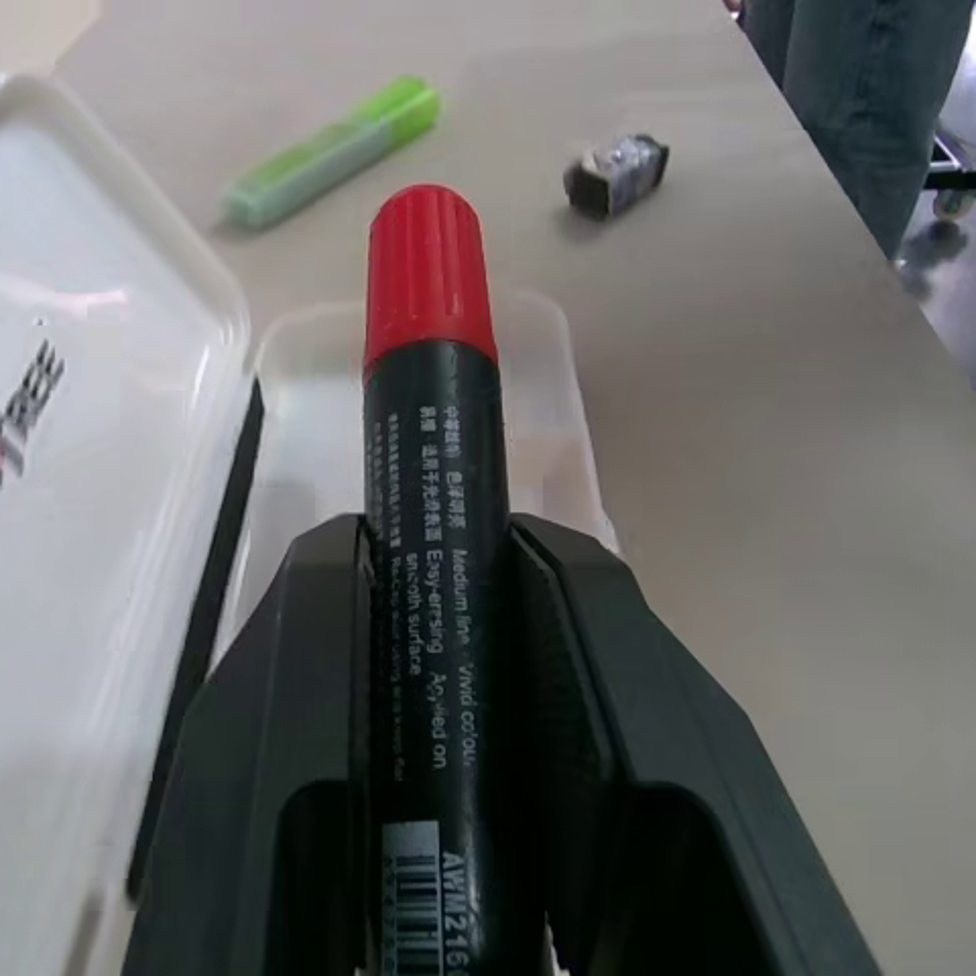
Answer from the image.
Which is farther out, the red marker or the green highlighter? Format: JSON

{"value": "green highlighter"}

